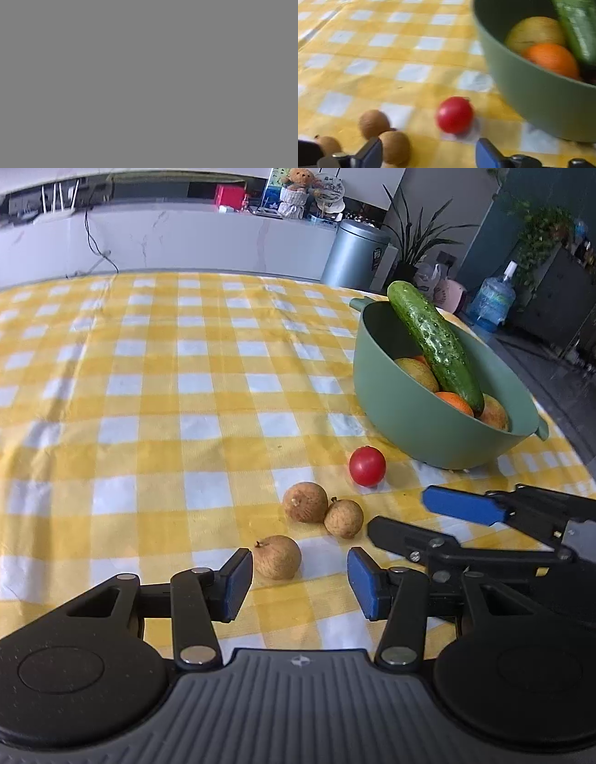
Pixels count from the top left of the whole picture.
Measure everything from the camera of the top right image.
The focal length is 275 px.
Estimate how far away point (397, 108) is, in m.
0.24
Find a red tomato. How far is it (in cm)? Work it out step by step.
Pixel: (455, 114)
Edge pixels: (455, 96), (455, 134)
Size in the image = 134 - 96 = 38 px
Real size ≈ 2.9 cm
Depth = focal length * real size / size in the image = 275 * 2.9 / 38 = 21.0 cm
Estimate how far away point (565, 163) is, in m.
0.18
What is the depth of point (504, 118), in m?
0.22
